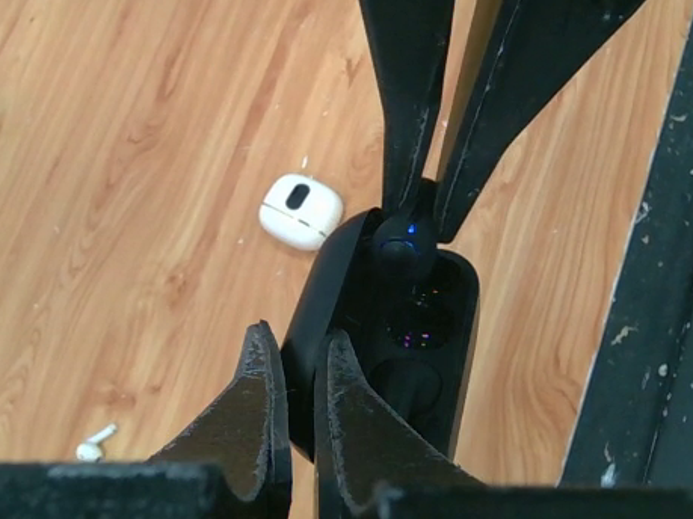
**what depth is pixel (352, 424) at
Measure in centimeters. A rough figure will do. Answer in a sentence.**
From where the picture was taken, pixel (352, 424) is about 9 cm away.

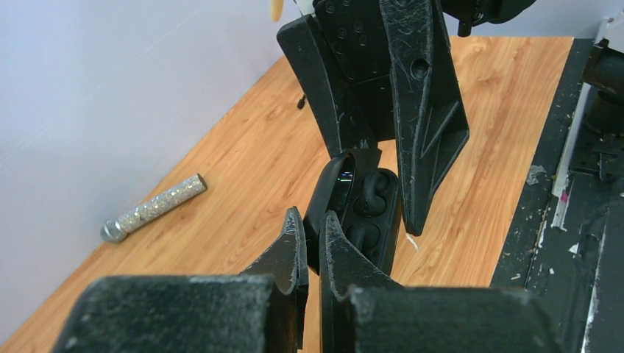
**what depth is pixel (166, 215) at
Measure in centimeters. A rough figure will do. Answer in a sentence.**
From where the picture was taken, pixel (166, 215) is about 67 cm away.

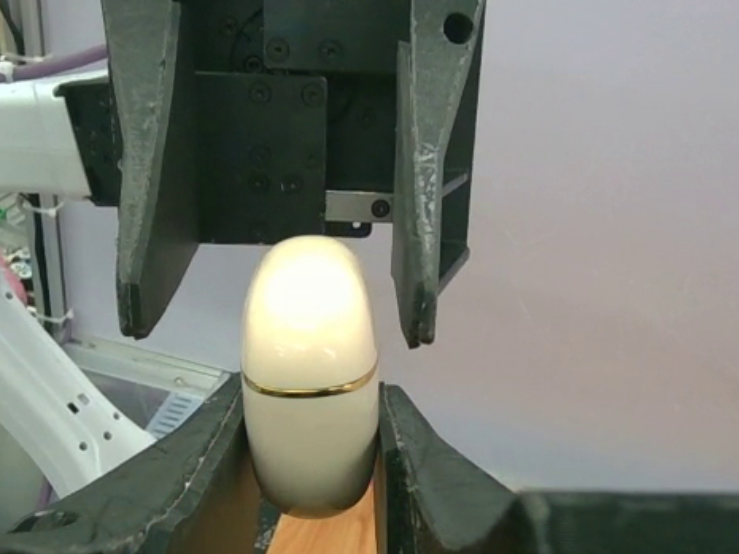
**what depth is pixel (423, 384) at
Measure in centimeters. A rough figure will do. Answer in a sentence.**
From where the picture was taken, pixel (423, 384) is about 76 cm away.

